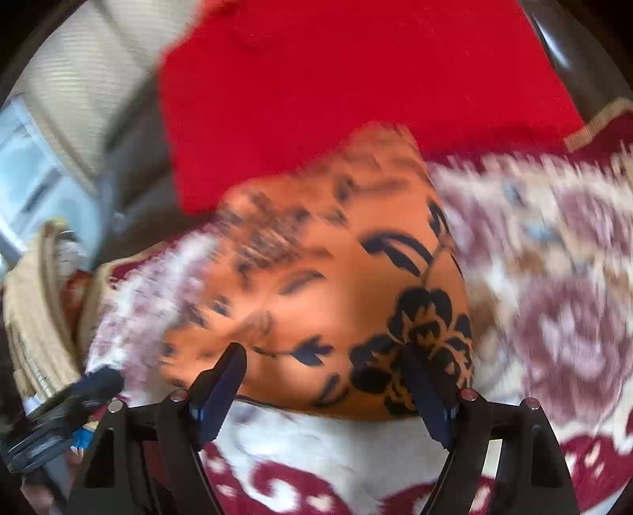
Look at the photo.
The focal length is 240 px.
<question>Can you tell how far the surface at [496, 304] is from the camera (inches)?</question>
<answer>6.6 inches</answer>
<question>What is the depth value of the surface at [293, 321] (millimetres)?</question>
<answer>157 millimetres</answer>
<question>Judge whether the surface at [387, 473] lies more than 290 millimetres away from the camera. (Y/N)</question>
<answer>N</answer>
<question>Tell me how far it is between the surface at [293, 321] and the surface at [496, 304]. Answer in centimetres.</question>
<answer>16.6 centimetres</answer>
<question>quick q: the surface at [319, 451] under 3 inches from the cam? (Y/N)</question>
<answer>N</answer>
